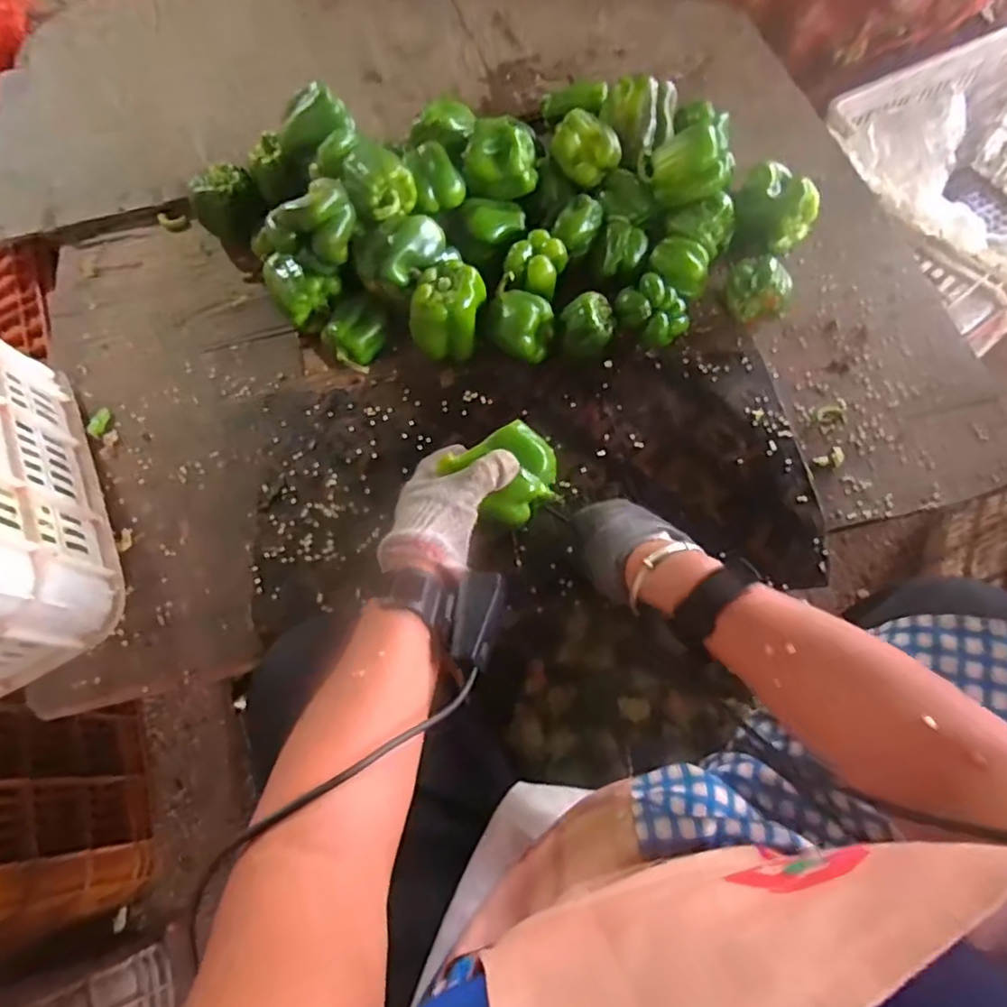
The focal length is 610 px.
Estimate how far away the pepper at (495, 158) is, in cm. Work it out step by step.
Endpoints: (500, 116), (500, 200)
True size ≈ 9.4 cm
Size in the image = 200 - 116 = 84 px
Distance = focal length × true size / size in the image = 610 × 9.4 / 84 = 68.3 cm
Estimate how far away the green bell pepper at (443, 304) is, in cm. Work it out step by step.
Endpoints: (452, 259), (452, 361)
True size ≈ 11.0 cm
Size in the image = 361 - 259 = 102 px
Distance = focal length × true size / size in the image = 610 × 11.0 / 102 = 65.8 cm
